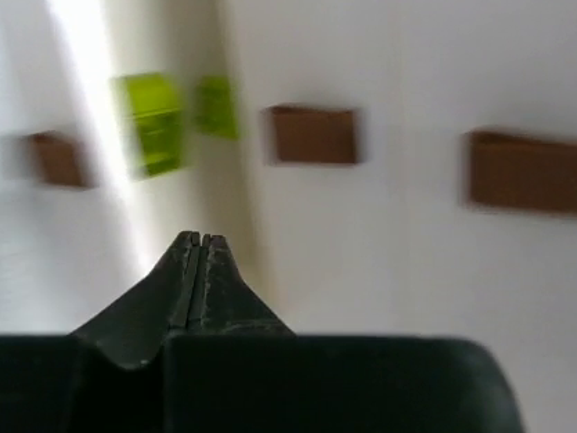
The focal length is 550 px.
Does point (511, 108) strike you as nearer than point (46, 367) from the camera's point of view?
No

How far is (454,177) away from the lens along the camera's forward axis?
0.557 feet

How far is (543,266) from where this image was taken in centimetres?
16.4

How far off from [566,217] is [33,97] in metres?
0.194

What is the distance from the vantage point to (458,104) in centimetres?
15.8

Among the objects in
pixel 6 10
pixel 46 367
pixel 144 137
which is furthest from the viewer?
pixel 144 137

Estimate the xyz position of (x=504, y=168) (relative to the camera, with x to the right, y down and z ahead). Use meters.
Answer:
(0.056, -0.013, 0.148)

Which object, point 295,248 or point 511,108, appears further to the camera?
point 295,248

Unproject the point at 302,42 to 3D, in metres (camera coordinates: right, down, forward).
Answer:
(0.005, -0.060, 0.186)

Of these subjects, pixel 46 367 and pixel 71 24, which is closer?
pixel 46 367

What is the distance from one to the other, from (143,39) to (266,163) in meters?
0.095

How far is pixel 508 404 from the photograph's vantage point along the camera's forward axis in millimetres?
34

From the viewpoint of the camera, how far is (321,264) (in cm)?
23.5

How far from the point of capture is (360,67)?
0.175 m

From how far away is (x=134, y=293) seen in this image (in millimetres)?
97

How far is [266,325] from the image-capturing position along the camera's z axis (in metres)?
0.084

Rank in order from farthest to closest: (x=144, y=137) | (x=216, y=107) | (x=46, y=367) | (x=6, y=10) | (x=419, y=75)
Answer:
(x=216, y=107) → (x=144, y=137) → (x=6, y=10) → (x=419, y=75) → (x=46, y=367)

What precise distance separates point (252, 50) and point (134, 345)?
0.504 ft

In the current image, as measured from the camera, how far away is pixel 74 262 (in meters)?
0.271

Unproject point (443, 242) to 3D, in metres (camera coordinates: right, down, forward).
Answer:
(0.050, 0.008, 0.185)

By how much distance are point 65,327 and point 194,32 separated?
0.169m

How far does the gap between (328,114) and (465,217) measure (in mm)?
55

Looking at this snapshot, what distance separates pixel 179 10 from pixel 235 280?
0.660ft
